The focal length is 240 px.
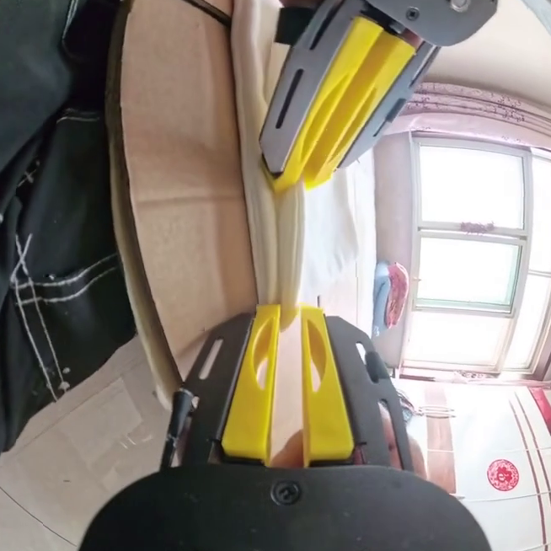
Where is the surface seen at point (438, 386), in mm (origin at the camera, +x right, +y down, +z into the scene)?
(2609, 1686, 2940)

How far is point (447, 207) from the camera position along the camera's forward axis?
9.846ft

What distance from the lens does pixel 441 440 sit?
1.918 metres

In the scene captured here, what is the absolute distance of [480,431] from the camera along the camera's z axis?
1.800 meters

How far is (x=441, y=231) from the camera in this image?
3124mm

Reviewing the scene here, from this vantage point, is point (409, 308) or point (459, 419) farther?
point (409, 308)

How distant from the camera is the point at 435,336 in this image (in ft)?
11.471

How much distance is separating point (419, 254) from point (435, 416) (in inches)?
94.53

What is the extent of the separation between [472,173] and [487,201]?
48.4 centimetres

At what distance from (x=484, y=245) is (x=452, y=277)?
76.7 centimetres

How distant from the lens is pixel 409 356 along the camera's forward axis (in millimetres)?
3796

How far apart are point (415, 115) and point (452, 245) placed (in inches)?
79.24

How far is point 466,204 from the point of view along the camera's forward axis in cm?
285.6

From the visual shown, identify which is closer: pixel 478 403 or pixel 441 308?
pixel 478 403

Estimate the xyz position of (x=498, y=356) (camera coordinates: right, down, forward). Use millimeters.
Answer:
(4061, 1312, 2941)

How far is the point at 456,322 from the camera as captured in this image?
3.282 m

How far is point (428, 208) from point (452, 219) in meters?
0.429

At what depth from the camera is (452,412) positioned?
2320 mm

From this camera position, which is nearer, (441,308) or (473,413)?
(473,413)

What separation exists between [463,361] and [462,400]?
3.731ft

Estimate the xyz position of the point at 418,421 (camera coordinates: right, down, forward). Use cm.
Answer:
(185.0, 183.1, 232.0)
